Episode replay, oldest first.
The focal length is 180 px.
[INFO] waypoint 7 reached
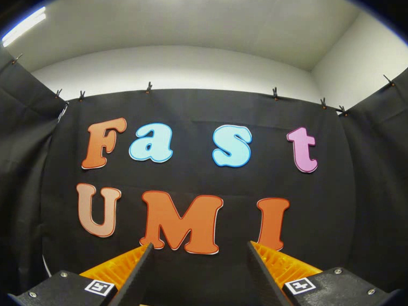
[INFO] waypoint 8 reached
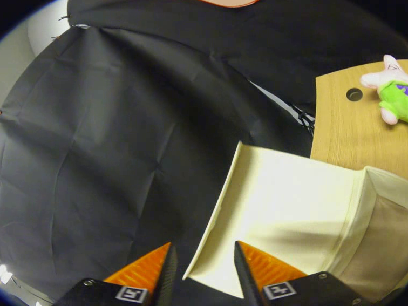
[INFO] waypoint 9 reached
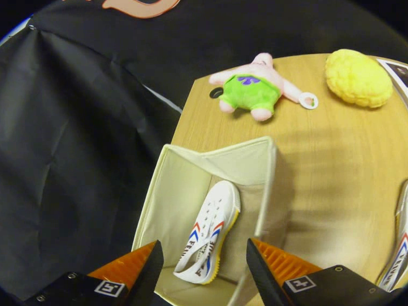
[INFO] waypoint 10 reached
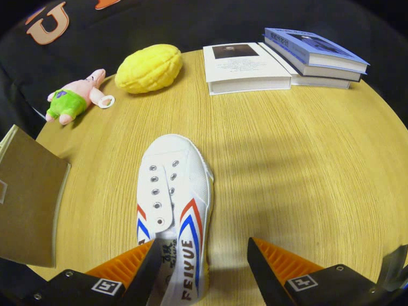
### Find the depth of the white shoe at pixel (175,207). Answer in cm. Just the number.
15.5

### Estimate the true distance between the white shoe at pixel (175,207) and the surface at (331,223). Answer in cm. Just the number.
18.3

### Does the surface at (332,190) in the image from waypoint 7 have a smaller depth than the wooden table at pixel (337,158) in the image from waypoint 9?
no

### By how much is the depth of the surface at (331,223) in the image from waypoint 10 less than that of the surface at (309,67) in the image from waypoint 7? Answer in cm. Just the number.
230.9

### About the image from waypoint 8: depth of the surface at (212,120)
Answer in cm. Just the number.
74.1

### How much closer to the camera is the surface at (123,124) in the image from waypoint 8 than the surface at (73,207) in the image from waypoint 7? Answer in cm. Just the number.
10.4

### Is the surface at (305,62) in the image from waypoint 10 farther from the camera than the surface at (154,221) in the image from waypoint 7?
no

